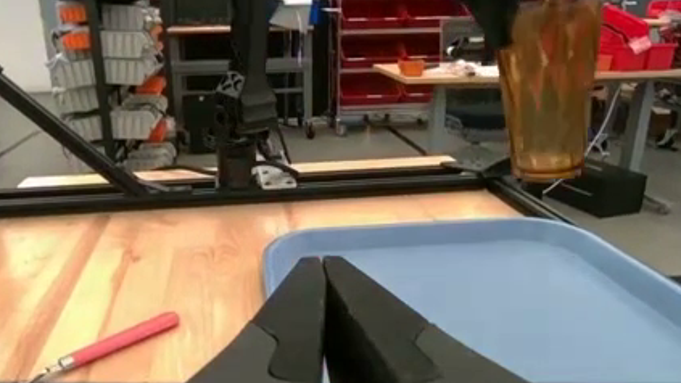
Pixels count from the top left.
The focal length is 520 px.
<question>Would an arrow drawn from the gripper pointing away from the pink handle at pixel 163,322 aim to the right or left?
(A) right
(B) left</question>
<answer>(A)</answer>
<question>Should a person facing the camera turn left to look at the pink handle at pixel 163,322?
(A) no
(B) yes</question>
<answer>(A)</answer>
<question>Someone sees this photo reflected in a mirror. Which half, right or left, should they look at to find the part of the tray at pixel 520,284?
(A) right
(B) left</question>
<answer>(B)</answer>
